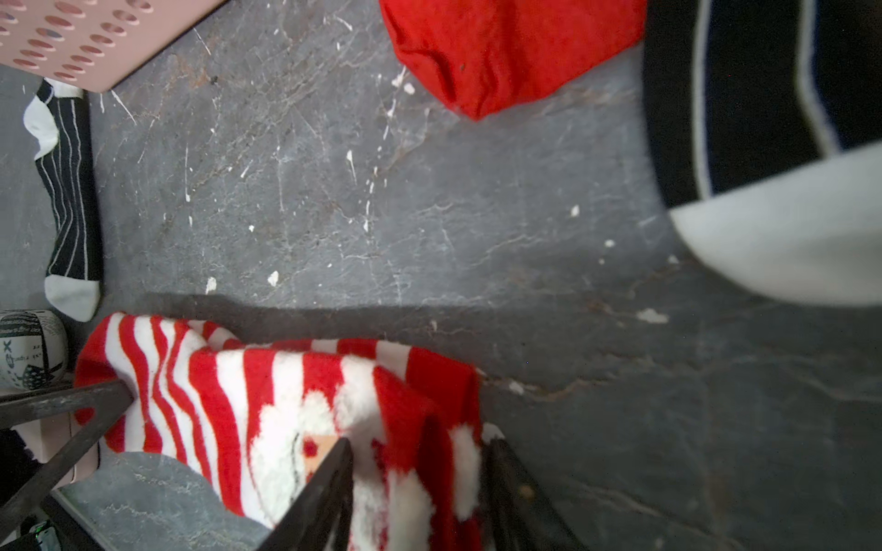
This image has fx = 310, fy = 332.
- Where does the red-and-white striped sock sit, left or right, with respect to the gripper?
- left
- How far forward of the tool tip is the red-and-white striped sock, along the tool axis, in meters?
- 0.019m
